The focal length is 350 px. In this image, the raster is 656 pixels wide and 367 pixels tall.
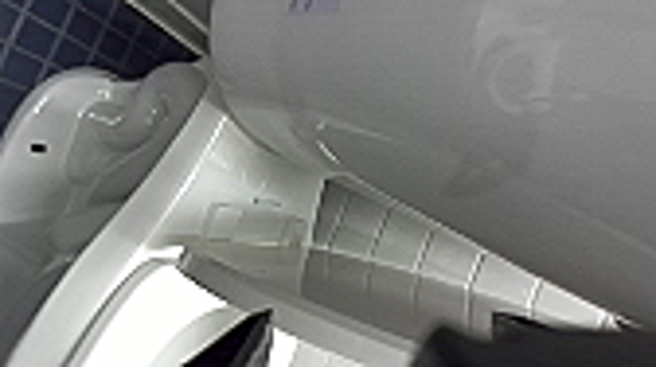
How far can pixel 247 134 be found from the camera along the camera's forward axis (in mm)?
362

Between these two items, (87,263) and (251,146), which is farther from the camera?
(251,146)

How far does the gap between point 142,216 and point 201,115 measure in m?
0.108

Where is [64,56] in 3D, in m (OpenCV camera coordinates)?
(-0.428, -0.227, 0.575)

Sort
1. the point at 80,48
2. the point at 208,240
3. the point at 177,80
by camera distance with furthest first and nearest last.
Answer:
the point at 80,48 → the point at 177,80 → the point at 208,240

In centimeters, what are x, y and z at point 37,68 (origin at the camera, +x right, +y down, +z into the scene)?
(-45.1, -19.8, 54.8)

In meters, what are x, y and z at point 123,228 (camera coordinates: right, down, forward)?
(-0.174, 0.031, 0.304)

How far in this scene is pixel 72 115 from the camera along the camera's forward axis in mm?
572

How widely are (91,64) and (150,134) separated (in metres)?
0.221

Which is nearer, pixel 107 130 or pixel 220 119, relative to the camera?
pixel 220 119

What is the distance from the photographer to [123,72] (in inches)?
25.94

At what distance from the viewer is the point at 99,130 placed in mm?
571

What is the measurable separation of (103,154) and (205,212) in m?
0.337

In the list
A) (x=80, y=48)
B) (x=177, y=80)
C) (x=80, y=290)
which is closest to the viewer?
(x=80, y=290)

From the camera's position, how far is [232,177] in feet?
1.201

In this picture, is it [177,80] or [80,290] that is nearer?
[80,290]

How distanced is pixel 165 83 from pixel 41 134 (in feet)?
0.811

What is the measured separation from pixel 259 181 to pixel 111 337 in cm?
20.5

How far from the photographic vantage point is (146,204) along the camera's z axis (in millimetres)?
313

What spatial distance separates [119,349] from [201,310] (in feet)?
0.309

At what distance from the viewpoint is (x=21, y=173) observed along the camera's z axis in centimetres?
55.6

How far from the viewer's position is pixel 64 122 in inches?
22.51

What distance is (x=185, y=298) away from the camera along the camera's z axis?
0.368 m
